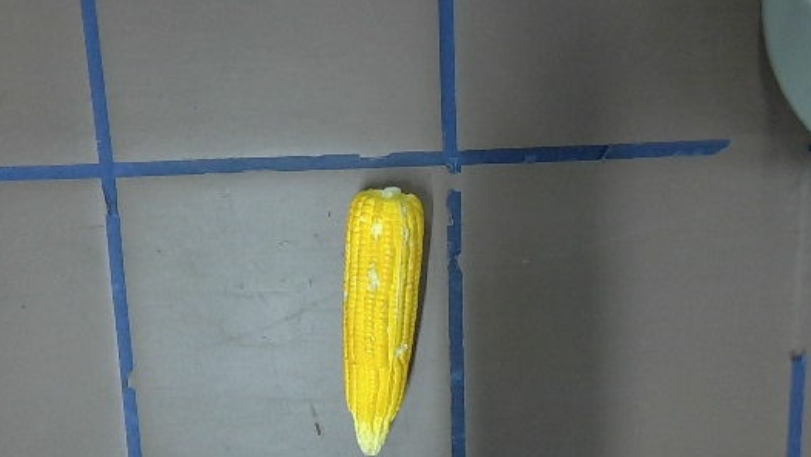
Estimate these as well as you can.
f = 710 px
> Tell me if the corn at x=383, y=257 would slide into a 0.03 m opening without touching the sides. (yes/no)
no
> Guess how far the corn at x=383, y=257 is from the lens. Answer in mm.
About 445 mm from the camera.
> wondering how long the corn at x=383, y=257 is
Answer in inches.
Around 7.2 in, longest side.
